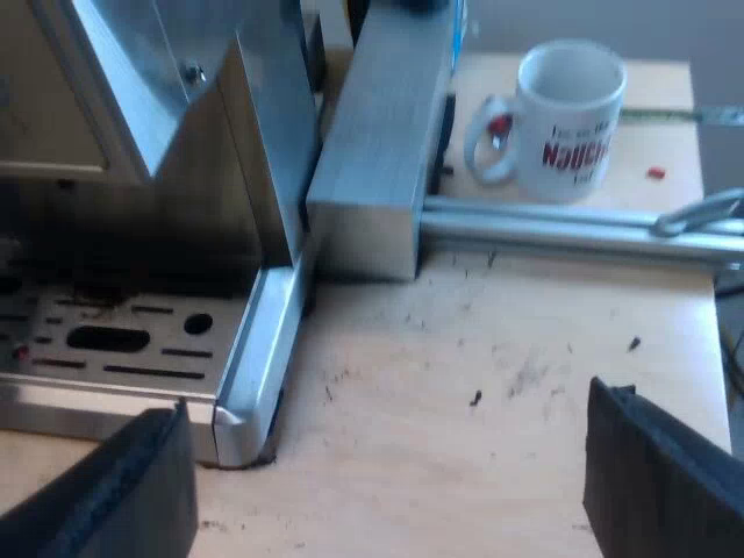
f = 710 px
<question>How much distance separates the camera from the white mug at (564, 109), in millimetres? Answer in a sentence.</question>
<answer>In camera coordinates, the white mug at (564, 109) has a depth of 522 mm.</answer>
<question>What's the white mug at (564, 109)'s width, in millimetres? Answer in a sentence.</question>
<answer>Width-wise, the white mug at (564, 109) comes in at 101 mm.</answer>
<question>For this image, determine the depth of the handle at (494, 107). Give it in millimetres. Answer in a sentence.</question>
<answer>The handle at (494, 107) lies at roughly 542 mm from the camera.</answer>
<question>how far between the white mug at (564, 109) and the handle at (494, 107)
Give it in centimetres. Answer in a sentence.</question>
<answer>A string stretched from the white mug at (564, 109) to the handle at (494, 107) would measure 5.2 cm.</answer>
